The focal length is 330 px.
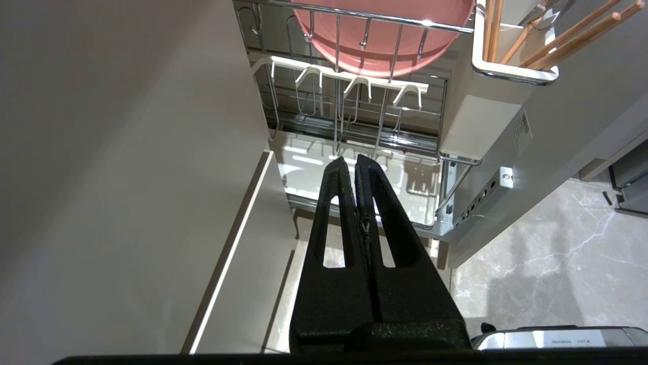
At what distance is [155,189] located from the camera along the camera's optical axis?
0.22m

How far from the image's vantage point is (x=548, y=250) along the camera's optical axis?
0.78m

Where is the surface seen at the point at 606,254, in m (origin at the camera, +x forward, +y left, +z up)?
(0.767, -0.659, -0.162)

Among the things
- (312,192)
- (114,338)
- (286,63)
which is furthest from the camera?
(312,192)

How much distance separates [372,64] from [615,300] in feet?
2.56

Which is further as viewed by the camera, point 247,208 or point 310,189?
point 310,189

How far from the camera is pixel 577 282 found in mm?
742

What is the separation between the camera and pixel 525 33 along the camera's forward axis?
1.132 feet

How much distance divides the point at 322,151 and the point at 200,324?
0.47 metres

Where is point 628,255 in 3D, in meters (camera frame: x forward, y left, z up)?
(0.763, -0.705, -0.164)

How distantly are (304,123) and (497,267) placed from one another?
55.3 centimetres

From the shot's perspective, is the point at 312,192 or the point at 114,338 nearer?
the point at 114,338

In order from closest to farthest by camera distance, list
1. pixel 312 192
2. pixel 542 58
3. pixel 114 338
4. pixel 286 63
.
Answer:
pixel 114 338 < pixel 542 58 < pixel 286 63 < pixel 312 192

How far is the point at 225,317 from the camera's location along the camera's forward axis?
1.295ft

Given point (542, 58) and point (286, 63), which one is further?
point (286, 63)

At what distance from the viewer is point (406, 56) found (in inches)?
14.73

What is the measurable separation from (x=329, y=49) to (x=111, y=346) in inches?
13.79

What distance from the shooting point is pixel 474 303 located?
72.9cm

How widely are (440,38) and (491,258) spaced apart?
1.962ft

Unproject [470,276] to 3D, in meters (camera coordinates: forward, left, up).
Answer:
(0.759, -0.337, -0.209)

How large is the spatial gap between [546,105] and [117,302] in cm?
48.2

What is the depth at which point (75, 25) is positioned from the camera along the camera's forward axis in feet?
0.47

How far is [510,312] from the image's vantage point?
712mm
